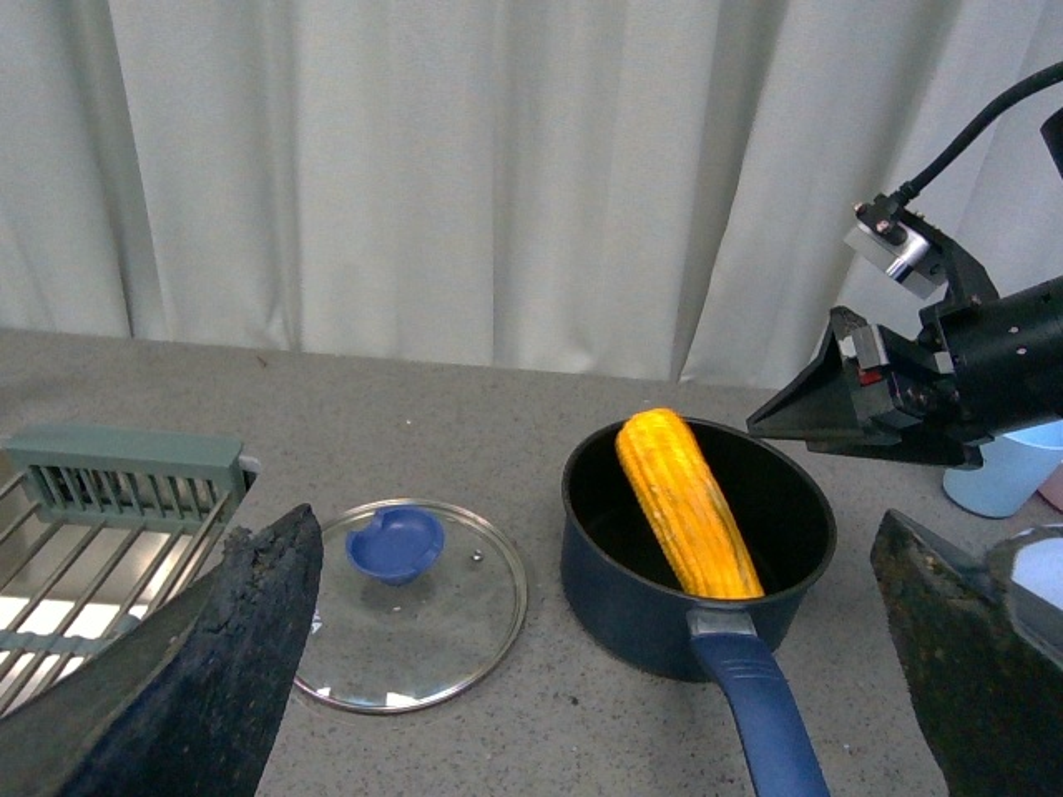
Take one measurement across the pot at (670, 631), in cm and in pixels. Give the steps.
Physical span ≈ 13.5 cm
Edges: (571, 604), (796, 609)
Span in the image = √((796 − 571)² + (609 − 604)²) = 225 px
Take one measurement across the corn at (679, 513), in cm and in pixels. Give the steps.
Physical span ≈ 4.7 cm
Edges: (651, 527), (721, 494)
Span in the image = √((721 − 651)² + (527 − 494)²) = 77 px
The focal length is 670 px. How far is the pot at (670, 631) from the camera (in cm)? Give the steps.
Depth = focal length × physical span / span in the image = 670 × 13.5 / 225 = 40.2 cm
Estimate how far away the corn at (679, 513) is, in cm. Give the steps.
Depth = focal length × physical span / span in the image = 670 × 4.7 / 77 = 40.9 cm
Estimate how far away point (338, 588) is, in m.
0.44
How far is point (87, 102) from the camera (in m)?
0.60
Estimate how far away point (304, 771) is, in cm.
34.4
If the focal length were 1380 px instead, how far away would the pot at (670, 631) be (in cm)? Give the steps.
Depth = focal length × physical span / span in the image = 1380 × 13.5 / 225 = 82.8 cm
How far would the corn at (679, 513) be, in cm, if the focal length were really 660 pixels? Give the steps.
Depth = focal length × physical span / span in the image = 660 × 4.7 / 77 = 40.3 cm
